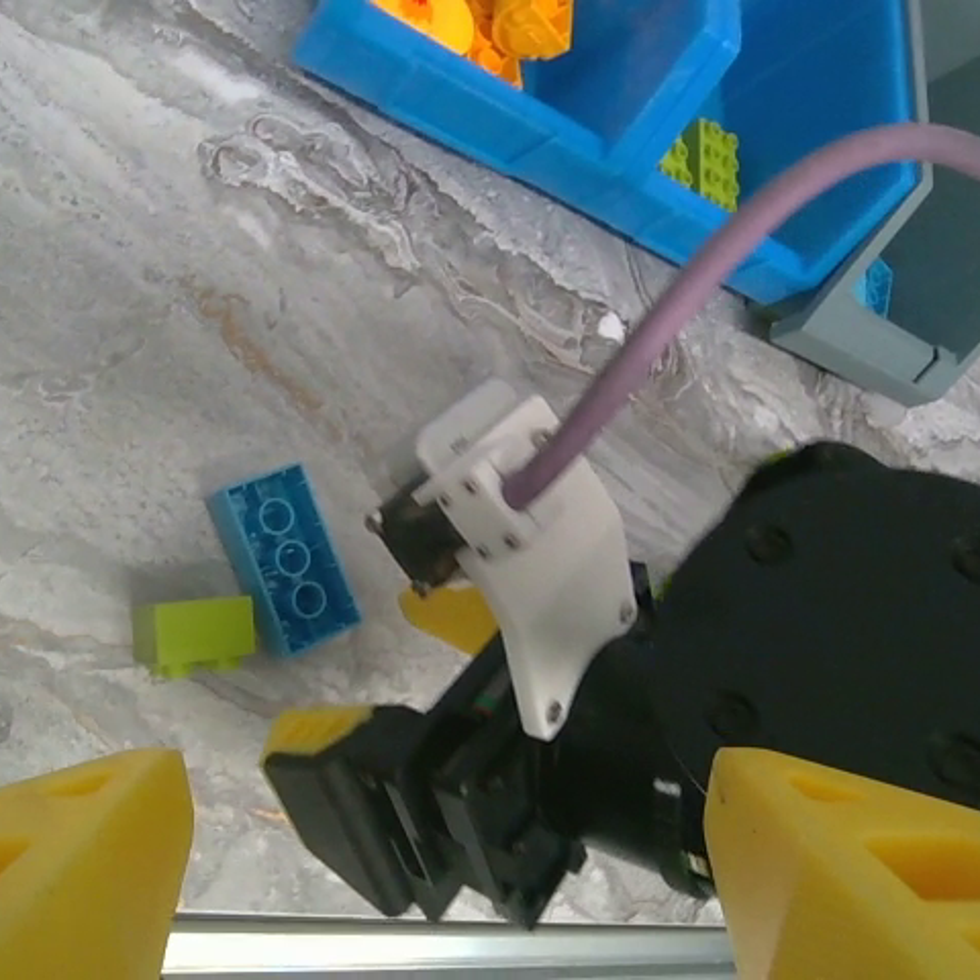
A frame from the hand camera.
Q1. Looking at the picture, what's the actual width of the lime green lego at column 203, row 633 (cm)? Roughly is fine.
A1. 2 cm.

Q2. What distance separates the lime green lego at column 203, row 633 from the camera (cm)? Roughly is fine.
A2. 26 cm.

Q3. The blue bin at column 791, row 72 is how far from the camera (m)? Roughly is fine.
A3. 0.47 m.

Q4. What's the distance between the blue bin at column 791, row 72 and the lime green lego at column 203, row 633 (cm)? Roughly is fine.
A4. 46 cm.

